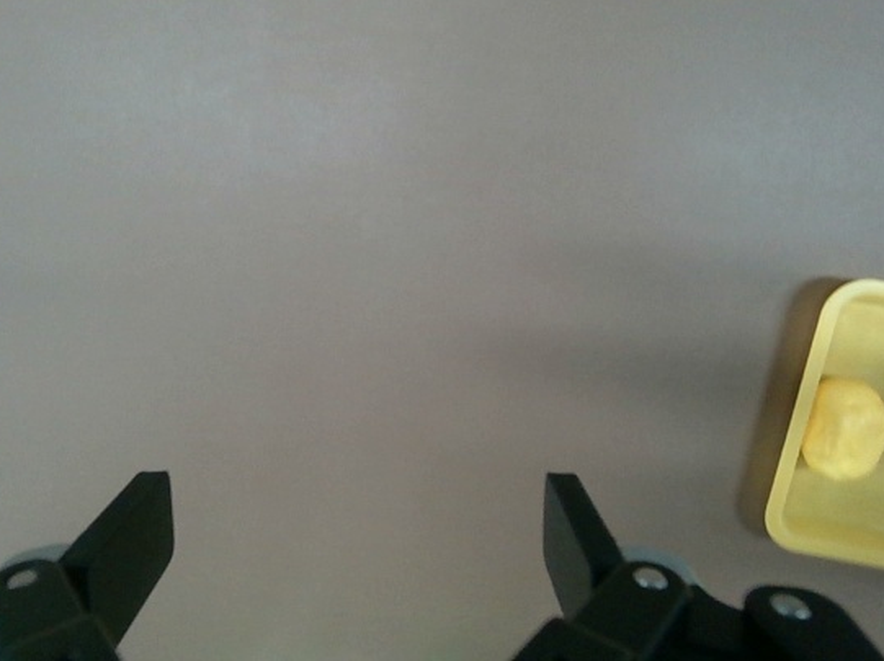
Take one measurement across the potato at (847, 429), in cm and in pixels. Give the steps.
Physical span ≈ 9.0 cm
Opposite edges: (832, 478), (863, 383)
Apparent span = √((863 − 832)² + (478 − 383)²) = 100 px
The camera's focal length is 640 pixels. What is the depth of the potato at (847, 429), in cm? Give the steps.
Distance = focal length × physical span / apparent span = 640 × 9.0 / 100 = 57.6 cm
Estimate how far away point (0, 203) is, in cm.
63.6
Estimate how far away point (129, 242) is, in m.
0.630
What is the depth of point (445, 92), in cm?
57.8
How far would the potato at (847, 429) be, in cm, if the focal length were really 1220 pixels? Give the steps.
Distance = focal length × physical span / apparent span = 1220 × 9.0 / 100 = 109.8 cm
